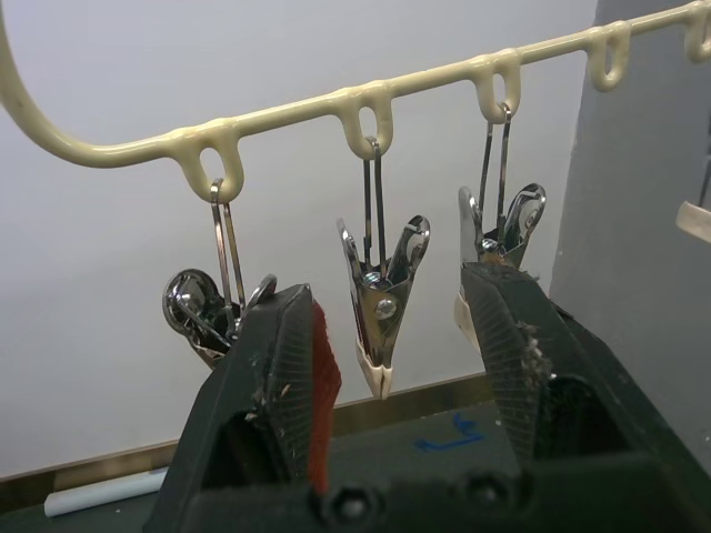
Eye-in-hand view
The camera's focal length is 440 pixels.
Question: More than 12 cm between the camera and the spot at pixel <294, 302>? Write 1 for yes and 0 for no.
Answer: 0

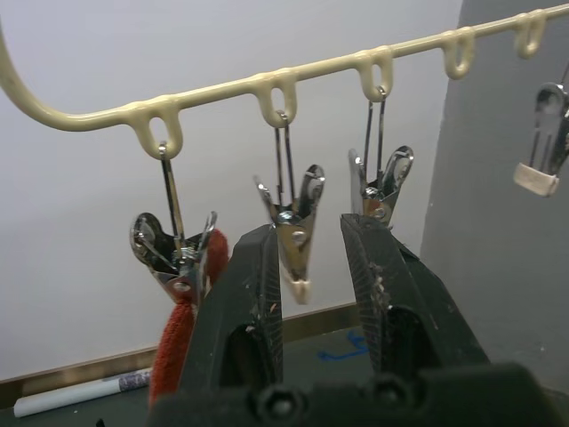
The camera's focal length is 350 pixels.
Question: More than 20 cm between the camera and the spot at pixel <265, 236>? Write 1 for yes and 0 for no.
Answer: 0

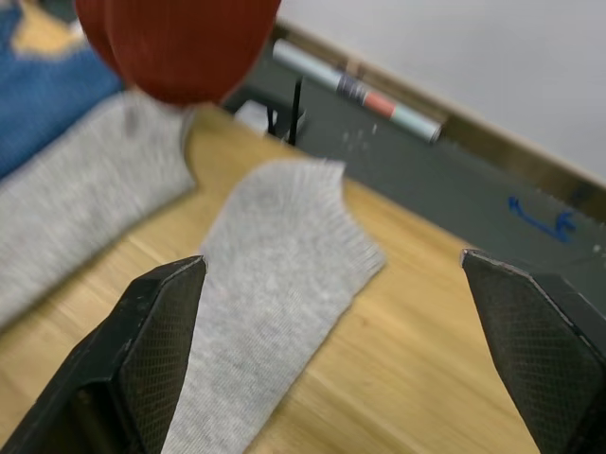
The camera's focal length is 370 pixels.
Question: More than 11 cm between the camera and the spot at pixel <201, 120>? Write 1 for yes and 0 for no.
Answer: 1

